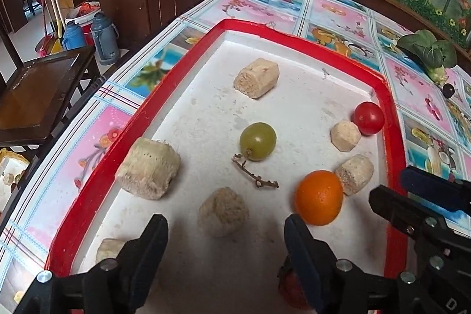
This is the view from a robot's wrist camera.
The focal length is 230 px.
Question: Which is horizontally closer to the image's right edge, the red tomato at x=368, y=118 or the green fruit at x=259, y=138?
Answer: The red tomato.

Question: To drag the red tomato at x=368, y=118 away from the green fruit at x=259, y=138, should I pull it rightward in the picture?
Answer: Yes.

